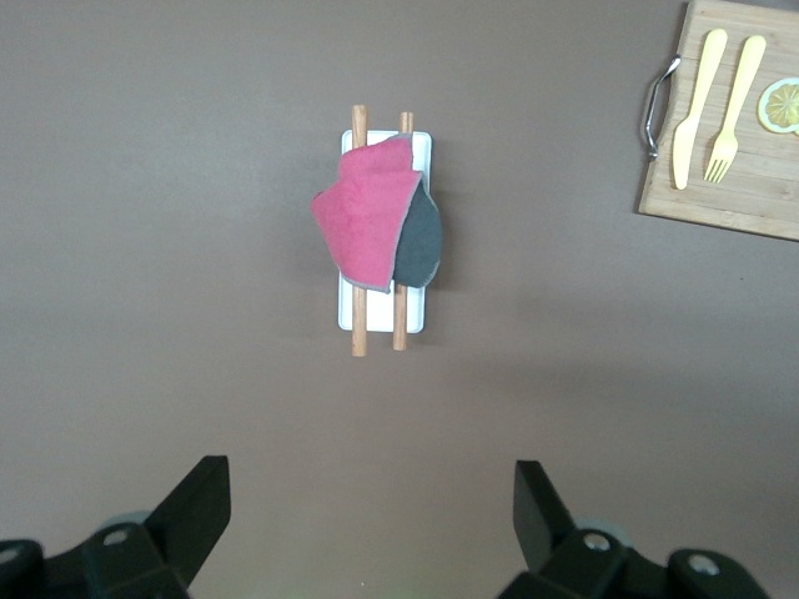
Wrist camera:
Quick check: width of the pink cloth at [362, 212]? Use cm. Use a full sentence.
A grasp on the pink cloth at [362, 212] requires a jaw opening of about 9 cm.

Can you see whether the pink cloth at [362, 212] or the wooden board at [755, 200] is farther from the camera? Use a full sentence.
Of the pink cloth at [362, 212] and the wooden board at [755, 200], the one farther from the camera is the wooden board.

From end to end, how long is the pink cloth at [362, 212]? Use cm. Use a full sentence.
The maximum extent of the pink cloth at [362, 212] is roughly 13 cm.

